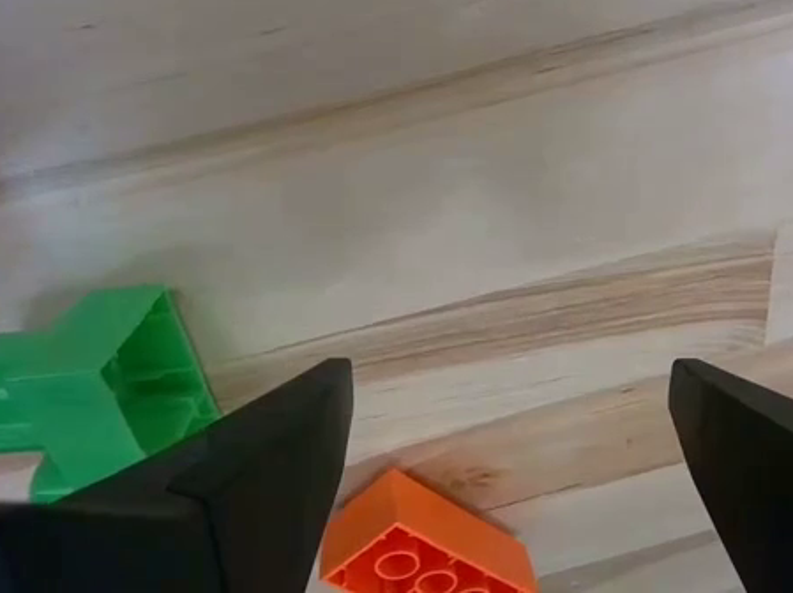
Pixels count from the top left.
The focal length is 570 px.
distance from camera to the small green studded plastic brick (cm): 10.7
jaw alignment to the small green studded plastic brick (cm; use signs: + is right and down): -8.1, +0.1
